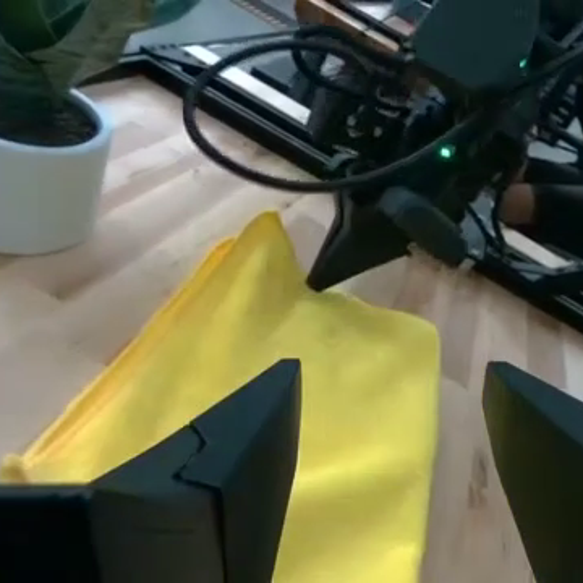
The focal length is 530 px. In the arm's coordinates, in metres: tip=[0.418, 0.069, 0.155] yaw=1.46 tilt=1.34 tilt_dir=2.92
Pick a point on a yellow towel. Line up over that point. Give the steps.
Yellow towel: at (245, 318)
Going straight down, the gripper lands: below the image
Error right in the image ≈ -0.019 m
Error up in the image ≈ 0.201 m
Image right, in the arm's axes = (cos(yaw), sin(yaw)) = (cos(1.46), sin(1.46)) = (0.111, 0.994)
Image up, in the arm's axes = (-sin(yaw), cos(yaw)) = (-0.994, 0.111)
Move = error right × image right + error up × image up = -0.019 × (0.111, 0.994) + 0.201 × (-0.994, 0.111) = (-0.202, 0.003) m
Target = tip + move = (0.418, 0.069) + (-0.202, 0.003) = (0.216, 0.072) m
Length of the move = √((-0.202)² + 0.003²) = 0.202 m
Lined up before the move (within 0.02 m)? 0.202 ≥ 0.02, so no
